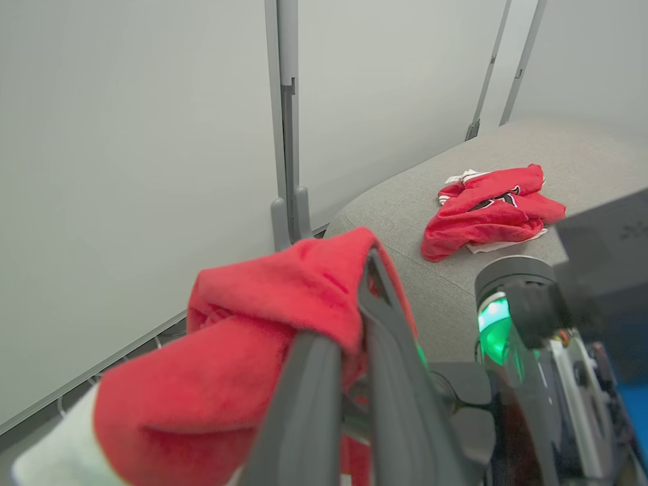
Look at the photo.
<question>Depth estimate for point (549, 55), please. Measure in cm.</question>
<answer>Approx. 112.3 cm</answer>
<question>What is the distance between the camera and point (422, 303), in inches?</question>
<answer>Approx. 18.3 in</answer>
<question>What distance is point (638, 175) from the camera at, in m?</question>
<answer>Approx. 0.656 m</answer>
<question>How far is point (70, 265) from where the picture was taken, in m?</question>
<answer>Approx. 0.533 m</answer>
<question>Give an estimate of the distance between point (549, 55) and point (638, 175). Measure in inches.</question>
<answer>Approx. 29.3 in</answer>
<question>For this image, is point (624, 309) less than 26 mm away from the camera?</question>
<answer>No</answer>
